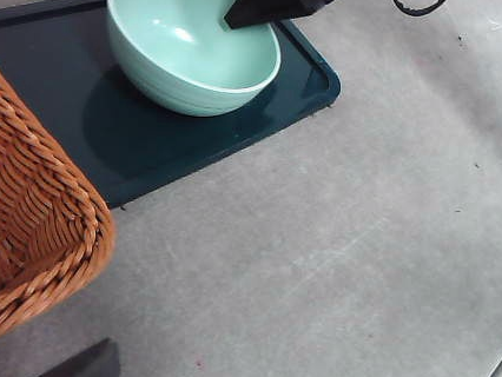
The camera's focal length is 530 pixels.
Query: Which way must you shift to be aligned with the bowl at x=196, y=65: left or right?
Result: Left.
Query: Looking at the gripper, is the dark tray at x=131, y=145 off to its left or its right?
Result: Left.
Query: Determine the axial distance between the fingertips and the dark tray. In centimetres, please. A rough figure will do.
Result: Around 25 centimetres.
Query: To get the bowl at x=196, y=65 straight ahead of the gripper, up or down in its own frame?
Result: Up.
